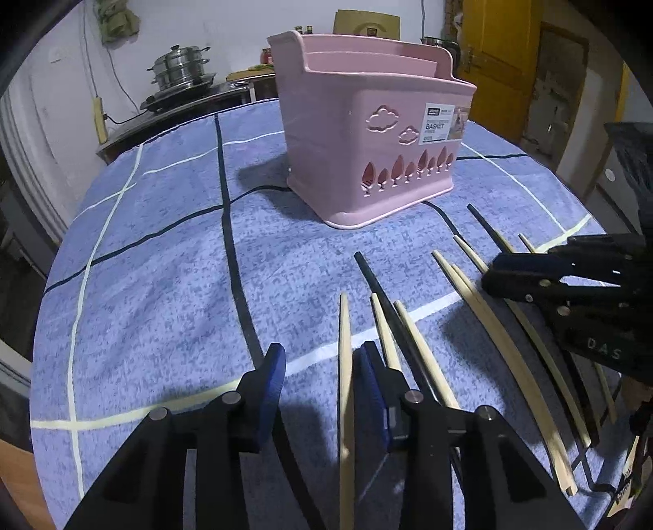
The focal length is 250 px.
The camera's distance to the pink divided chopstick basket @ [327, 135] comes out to 5.1 in.
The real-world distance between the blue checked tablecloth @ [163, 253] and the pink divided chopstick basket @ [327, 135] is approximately 5.8 in.
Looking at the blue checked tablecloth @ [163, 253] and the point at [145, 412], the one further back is the blue checked tablecloth @ [163, 253].
